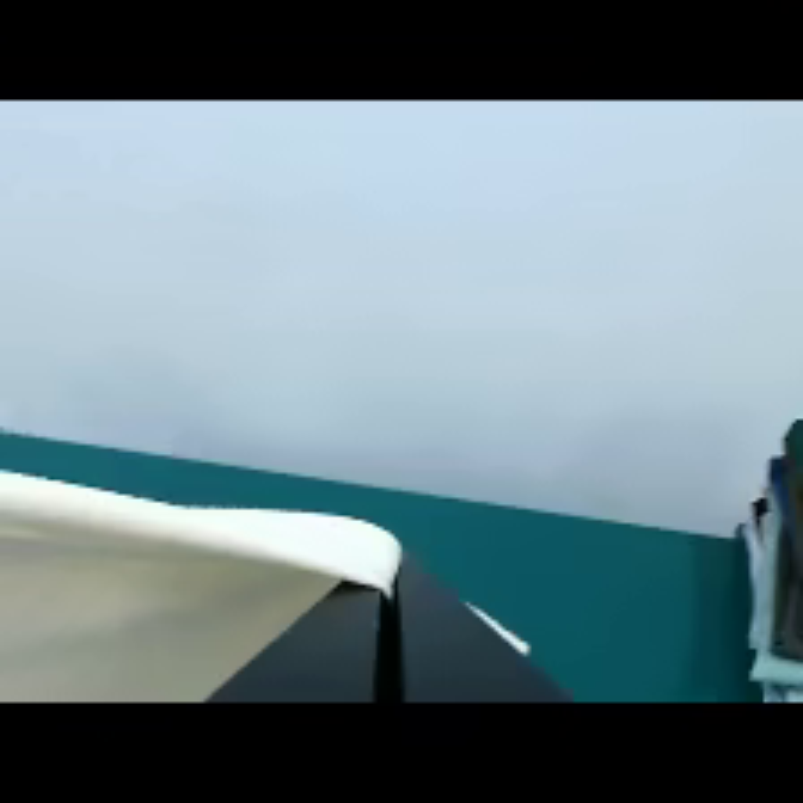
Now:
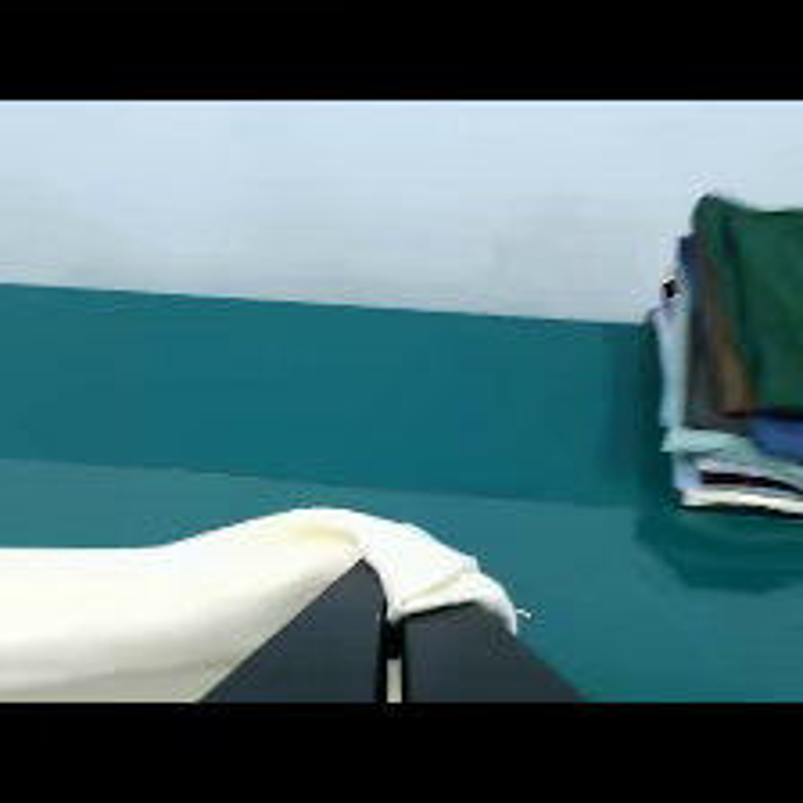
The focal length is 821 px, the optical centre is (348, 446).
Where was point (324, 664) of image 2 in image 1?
on the gripper
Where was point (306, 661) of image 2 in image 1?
on the gripper
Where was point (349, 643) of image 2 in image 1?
on the gripper
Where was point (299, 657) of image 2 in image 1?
on the gripper
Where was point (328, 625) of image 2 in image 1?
on the gripper
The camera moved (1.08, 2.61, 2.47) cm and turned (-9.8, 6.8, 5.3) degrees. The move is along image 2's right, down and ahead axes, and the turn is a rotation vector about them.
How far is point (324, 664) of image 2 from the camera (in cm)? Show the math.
In image 1: it moves with the camera, so can't triangulate
Depth by eye: about 11.5 cm
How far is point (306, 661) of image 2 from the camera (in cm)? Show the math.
In image 1: it moves with the camera, so can't triangulate
Depth by eye: about 11.6 cm
